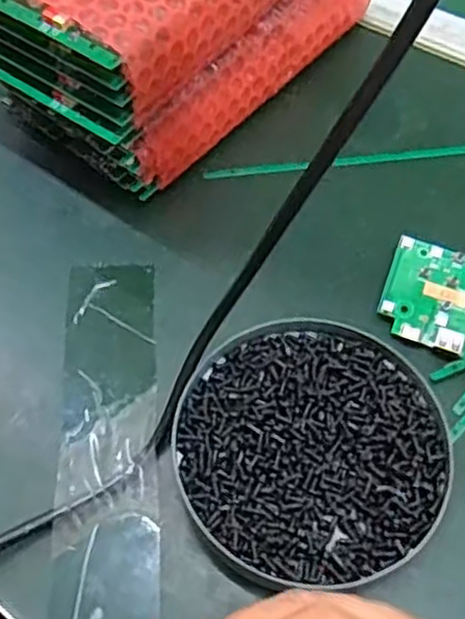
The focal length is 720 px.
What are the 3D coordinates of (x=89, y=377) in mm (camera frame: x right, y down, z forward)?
(-68, 32, 344)

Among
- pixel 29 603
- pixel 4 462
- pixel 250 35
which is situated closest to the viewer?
pixel 29 603

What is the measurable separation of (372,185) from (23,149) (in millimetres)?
206

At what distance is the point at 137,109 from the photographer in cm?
33.6

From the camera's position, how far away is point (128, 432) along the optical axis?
0.33 metres

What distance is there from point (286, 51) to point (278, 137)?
5.0 centimetres

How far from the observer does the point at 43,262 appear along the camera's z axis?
0.38 m

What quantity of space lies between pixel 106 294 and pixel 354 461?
14.8cm

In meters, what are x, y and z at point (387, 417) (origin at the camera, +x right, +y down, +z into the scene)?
(0.065, 0.045, 0.313)

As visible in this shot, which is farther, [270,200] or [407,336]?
[270,200]

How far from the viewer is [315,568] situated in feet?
0.94

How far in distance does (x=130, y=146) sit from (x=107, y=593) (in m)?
0.21

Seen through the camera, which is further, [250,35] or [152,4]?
[250,35]

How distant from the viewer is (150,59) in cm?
31.7

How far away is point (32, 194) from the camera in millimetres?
403

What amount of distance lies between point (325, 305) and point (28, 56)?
0.20 metres

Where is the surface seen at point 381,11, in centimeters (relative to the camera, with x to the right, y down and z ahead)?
(10.1, -20.3, 48.4)

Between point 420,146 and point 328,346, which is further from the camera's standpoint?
point 420,146

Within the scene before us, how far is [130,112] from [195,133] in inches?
2.26

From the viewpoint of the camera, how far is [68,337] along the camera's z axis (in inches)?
14.01

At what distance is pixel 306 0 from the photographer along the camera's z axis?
0.41 m

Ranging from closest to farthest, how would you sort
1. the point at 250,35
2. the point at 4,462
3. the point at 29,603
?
the point at 29,603, the point at 4,462, the point at 250,35

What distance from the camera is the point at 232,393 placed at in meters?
0.32
